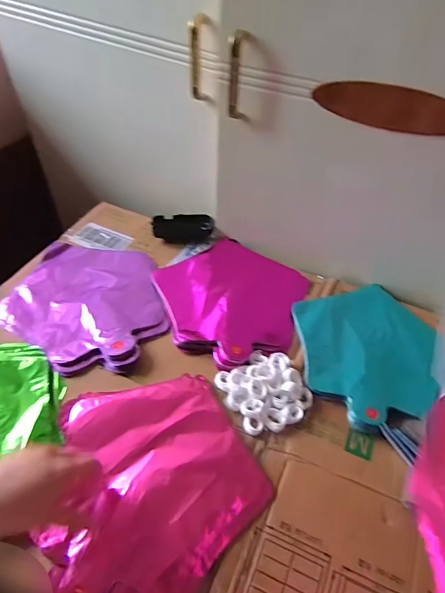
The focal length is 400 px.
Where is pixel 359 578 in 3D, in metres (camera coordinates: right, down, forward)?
(0.144, 0.296, 0.397)

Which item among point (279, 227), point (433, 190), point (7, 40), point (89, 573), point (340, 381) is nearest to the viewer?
point (89, 573)

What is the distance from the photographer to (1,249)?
1150 millimetres

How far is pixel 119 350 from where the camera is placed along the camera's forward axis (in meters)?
0.561

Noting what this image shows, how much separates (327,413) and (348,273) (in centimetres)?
29.6

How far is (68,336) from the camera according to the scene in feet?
1.896

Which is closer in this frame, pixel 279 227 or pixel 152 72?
pixel 279 227

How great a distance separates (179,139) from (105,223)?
11.21 inches

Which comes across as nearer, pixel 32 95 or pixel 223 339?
pixel 223 339

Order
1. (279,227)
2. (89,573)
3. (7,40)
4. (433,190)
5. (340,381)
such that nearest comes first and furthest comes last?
(89,573), (340,381), (433,190), (279,227), (7,40)

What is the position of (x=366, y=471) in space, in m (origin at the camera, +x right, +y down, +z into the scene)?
(0.177, 0.215, 0.473)

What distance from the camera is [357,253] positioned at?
708mm

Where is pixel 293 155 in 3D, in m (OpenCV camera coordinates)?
(0.116, -0.227, 0.667)

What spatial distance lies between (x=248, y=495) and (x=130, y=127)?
0.789m

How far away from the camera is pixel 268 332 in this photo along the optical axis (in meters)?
0.616

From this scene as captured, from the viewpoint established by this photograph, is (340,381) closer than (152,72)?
Yes

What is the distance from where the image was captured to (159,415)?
19.71 inches

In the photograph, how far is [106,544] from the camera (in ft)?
1.303

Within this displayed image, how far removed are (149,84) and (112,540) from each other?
83.5 cm

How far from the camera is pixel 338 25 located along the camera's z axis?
2.199 feet

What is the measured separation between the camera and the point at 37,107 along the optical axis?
86.6 centimetres

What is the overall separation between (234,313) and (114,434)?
25.4cm

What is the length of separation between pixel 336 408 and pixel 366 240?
31.8 cm
